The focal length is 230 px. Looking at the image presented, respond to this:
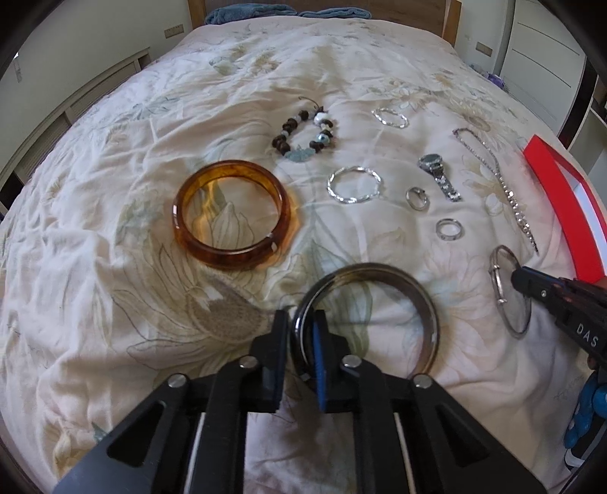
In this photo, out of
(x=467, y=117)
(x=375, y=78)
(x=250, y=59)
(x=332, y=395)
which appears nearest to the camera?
(x=332, y=395)

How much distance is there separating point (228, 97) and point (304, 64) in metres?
0.118

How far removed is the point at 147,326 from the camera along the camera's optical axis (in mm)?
98

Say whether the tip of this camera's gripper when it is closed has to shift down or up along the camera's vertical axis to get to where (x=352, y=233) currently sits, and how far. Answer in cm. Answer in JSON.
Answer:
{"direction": "up", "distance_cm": 4.8}

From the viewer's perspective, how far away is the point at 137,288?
0.103m

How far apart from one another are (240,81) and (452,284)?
13.99 inches

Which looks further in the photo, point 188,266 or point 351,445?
point 188,266

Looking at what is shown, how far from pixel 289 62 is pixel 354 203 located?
25.8 cm

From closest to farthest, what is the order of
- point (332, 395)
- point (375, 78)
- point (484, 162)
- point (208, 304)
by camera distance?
point (332, 395) → point (208, 304) → point (484, 162) → point (375, 78)

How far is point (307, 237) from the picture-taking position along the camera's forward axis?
0.134 meters

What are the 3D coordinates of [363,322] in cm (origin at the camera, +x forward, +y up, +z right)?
(10.7, -3.2, 3.0)

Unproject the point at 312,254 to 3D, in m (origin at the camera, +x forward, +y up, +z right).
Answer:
(0.128, 0.001, 0.006)

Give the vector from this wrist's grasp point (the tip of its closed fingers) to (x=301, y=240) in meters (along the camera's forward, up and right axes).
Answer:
(0.003, 0.043, 0.001)

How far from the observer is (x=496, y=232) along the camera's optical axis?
0.443ft

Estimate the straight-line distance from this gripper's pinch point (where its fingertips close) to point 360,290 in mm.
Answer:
39

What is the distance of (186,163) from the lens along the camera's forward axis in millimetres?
149

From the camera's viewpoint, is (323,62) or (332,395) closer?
(332,395)

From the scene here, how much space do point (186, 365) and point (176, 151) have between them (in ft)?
0.516

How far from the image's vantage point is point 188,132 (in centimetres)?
16.2

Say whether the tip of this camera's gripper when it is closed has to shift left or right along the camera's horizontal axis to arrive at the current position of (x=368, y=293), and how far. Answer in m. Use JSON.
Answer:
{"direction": "right", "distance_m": 0.034}

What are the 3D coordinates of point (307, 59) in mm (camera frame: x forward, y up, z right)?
(255, 292, 10)

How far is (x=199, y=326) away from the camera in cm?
10.7

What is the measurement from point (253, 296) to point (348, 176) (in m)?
0.108

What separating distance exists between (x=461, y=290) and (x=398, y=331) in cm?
5.0

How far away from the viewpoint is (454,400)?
0.171 feet

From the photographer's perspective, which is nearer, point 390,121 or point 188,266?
point 188,266

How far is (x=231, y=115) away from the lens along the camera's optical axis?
0.172 meters
